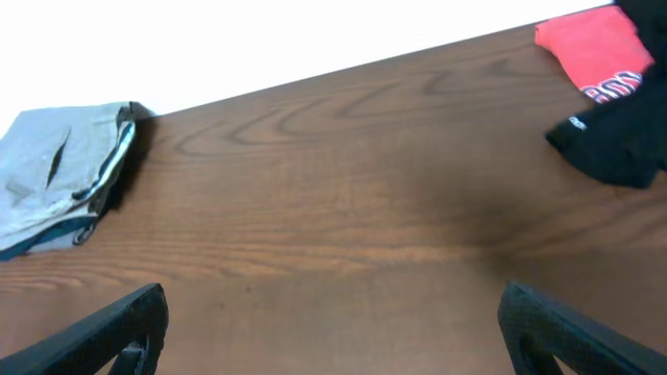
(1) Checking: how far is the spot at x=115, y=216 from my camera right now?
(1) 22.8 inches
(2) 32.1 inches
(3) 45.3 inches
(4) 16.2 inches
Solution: (1)
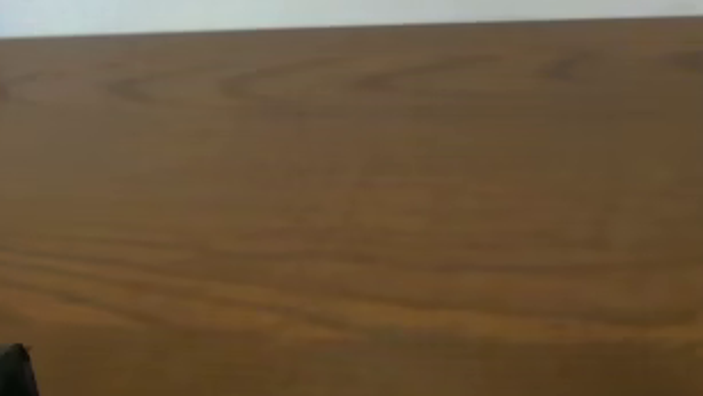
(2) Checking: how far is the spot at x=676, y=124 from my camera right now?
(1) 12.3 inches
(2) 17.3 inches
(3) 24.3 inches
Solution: (2)
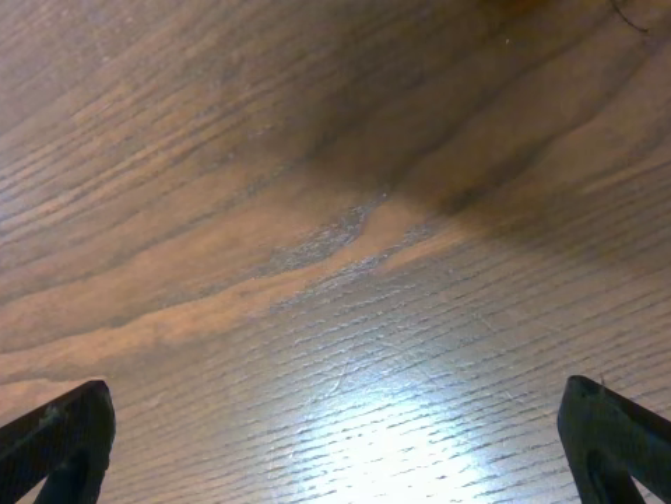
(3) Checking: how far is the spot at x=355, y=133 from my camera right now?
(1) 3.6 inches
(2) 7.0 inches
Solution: (2)
